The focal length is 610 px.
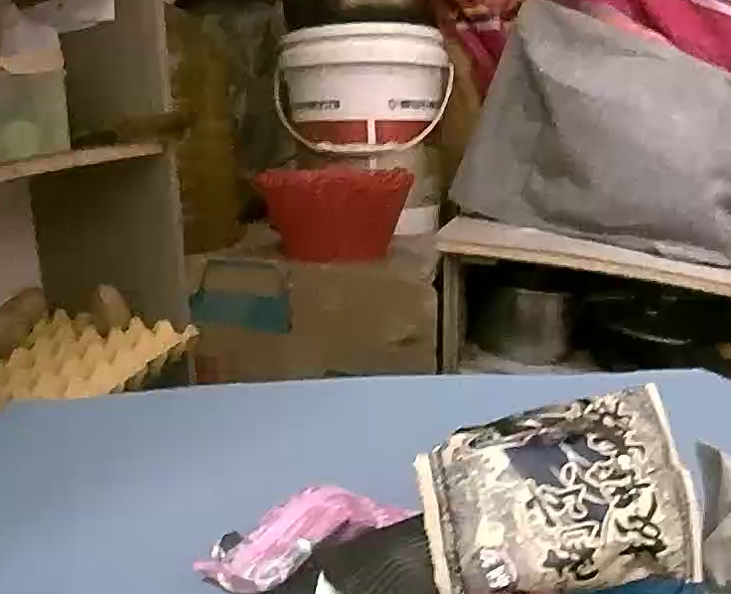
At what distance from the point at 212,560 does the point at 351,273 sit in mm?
532

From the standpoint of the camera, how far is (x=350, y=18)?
0.951m

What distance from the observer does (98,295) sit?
773mm

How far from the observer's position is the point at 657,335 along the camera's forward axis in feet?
2.843

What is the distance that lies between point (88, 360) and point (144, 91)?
36.8cm

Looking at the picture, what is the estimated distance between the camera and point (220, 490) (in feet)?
1.199

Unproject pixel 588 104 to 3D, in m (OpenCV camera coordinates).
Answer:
(0.339, -0.297, 0.847)

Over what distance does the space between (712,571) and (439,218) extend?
2.995 ft

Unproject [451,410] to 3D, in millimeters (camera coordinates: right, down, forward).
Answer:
(69, 87, 474)

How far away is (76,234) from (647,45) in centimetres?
91.3

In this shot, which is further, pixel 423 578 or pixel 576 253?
pixel 576 253

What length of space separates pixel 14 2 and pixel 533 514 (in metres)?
0.945

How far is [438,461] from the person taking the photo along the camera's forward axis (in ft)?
0.887

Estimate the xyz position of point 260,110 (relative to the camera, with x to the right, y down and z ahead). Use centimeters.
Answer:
(-18.2, -35.7, 111.2)

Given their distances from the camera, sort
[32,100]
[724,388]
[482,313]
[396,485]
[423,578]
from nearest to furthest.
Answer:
[423,578] < [396,485] < [724,388] < [32,100] < [482,313]

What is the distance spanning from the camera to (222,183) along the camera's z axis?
995mm

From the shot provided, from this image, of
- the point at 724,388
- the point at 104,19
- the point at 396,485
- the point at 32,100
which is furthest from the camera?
the point at 104,19

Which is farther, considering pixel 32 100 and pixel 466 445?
pixel 32 100

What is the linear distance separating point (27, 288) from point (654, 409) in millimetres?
839

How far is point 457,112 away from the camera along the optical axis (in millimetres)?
1080

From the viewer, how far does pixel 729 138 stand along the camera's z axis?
2.548ft

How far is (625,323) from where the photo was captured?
0.890 meters

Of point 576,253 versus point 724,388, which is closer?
point 724,388
